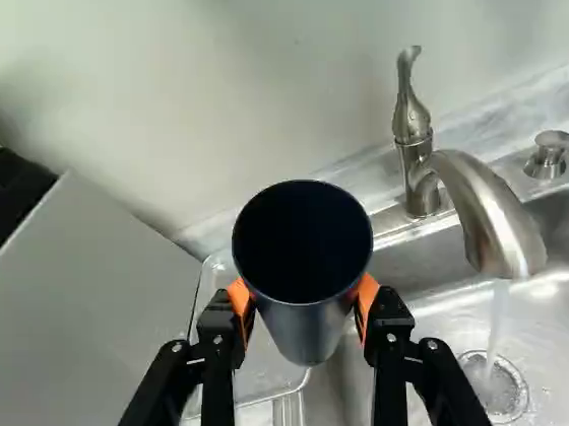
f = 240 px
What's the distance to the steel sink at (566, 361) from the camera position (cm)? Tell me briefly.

In this image, the depth of the steel sink at (566, 361) is roughly 34.4 centimeters.

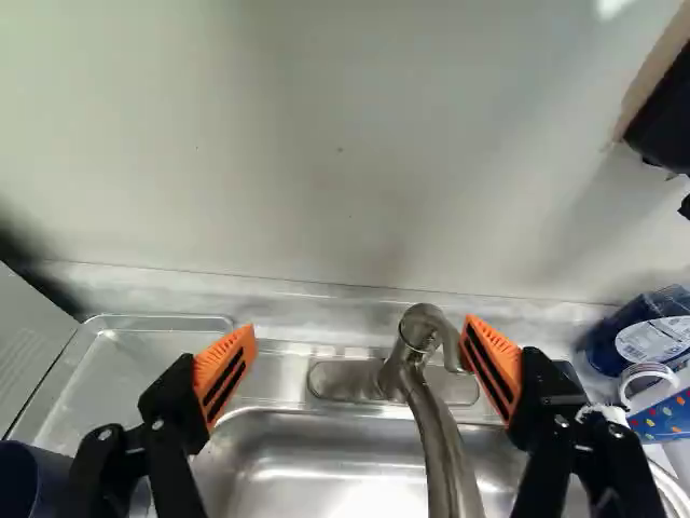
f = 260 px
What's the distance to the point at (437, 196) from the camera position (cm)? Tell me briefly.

In this image, the depth of the point at (437, 196) is roughly 27.5 centimeters.

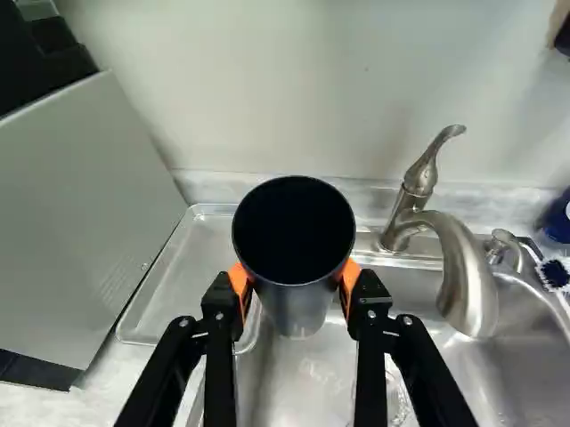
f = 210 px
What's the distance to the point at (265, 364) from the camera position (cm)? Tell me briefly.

In this image, the depth of the point at (265, 364) is roughly 33.2 centimeters.

